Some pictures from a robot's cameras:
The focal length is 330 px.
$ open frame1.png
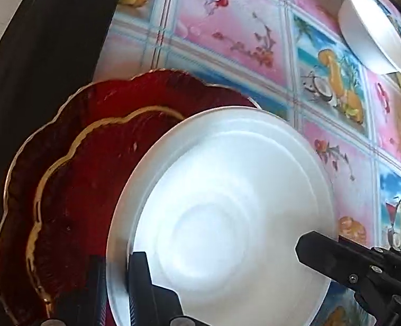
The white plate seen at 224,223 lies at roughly 0.182 metres from the camera.
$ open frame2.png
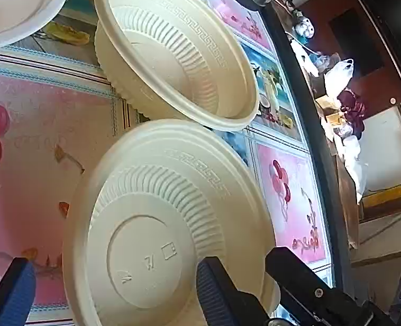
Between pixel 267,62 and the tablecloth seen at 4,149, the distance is 0.378 metres.
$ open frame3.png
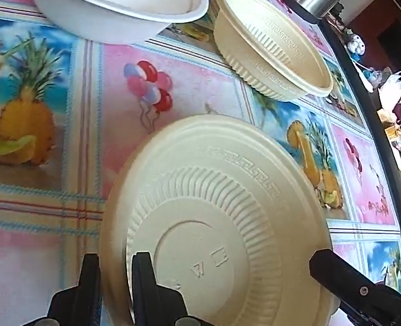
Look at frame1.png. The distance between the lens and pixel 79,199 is 0.166 metres.
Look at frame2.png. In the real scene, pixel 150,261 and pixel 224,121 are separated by 0.094 metres, point to point.
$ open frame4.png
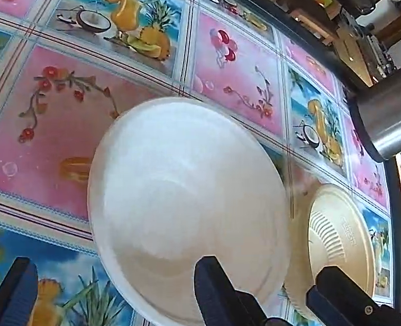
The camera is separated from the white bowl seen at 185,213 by 0.246 metres.
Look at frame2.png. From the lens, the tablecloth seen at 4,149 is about 0.144 metres away.
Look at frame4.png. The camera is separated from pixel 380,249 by 0.441 metres.
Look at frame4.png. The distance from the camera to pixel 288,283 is 0.264 metres.
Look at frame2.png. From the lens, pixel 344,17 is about 2.132 metres away.
